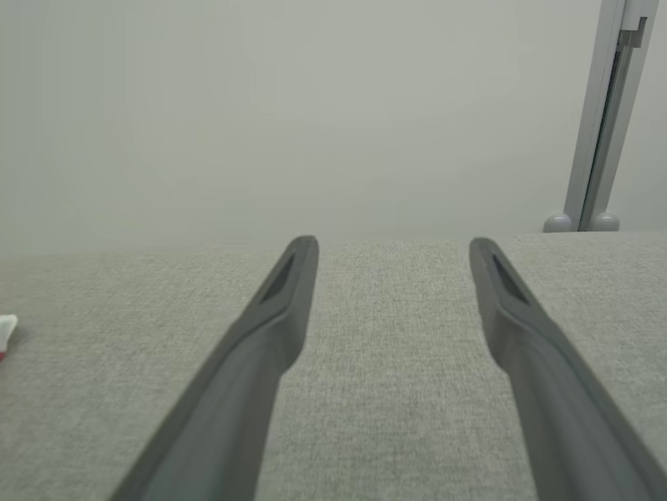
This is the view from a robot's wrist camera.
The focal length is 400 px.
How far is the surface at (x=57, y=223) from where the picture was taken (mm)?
about 668 millimeters

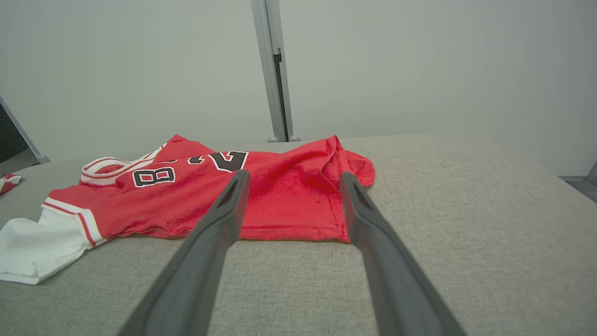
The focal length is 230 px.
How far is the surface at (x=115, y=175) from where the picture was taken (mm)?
about 336 millimeters

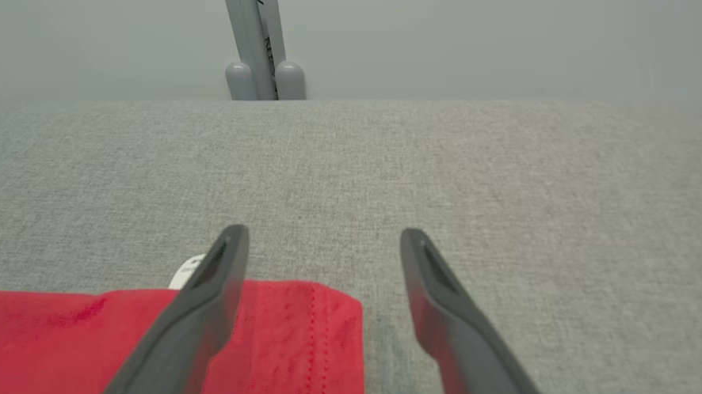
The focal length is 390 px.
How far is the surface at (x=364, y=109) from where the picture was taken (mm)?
about 262 millimeters

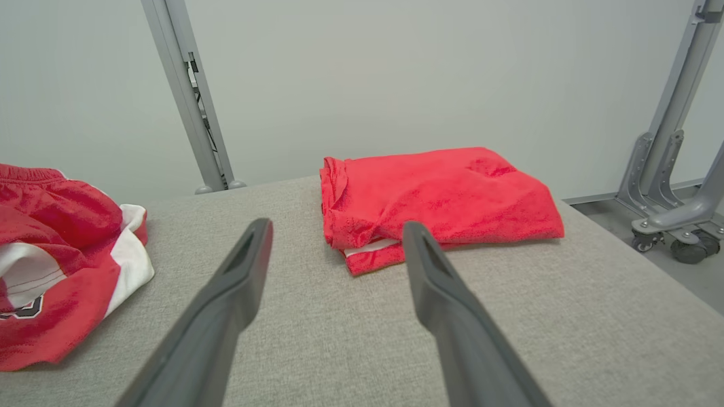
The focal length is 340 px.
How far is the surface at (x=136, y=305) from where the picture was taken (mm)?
about 236 millimeters

